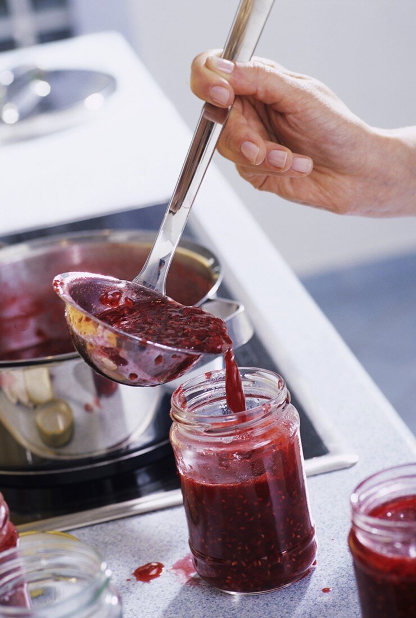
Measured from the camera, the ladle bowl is 0.709 metres away.
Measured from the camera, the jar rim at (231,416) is 0.695 metres away.
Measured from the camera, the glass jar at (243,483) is 0.697 metres away.
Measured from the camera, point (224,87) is 0.831 metres away.
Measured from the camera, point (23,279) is 1.027 metres away.
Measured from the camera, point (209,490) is 0.703 metres away.
